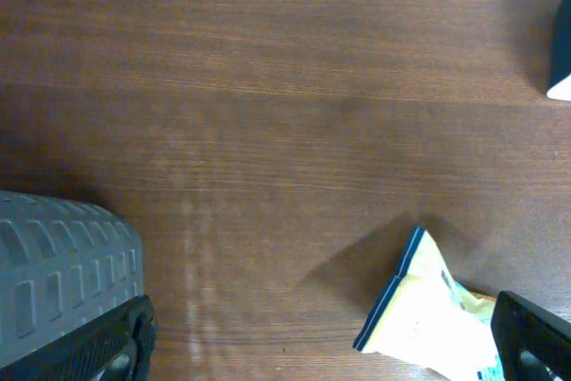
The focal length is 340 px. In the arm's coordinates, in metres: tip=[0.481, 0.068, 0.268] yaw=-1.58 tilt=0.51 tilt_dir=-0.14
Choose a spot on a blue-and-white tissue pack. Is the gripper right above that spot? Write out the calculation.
Blue-and-white tissue pack: at (427, 322)
Going straight down, the gripper lands at: (307, 235)
Gap right in the image ≈ 0.119 m
Gap up in the image ≈ -0.081 m
Image right, in the arm's axes = (cos(yaw), sin(yaw)) = (cos(-1.58), sin(-1.58)) = (-0.009, -1.000)
Image up, in the arm's axes = (-sin(yaw), cos(yaw)) = (1.000, -0.009)
Move = gap right · image right + gap up · image up = 0.119 · (-0.009, -1.000) + (-0.081) · (1.000, -0.009) = (-0.082, -0.118) m
Target = tip + move = (0.481, 0.068) + (-0.082, -0.118) = (0.399, -0.050) m
Length of the move = √((-0.082)² + (-0.118)²) = 0.144 m
Lined up (within 0.02 m)? 0.144 ≥ 0.02, so no
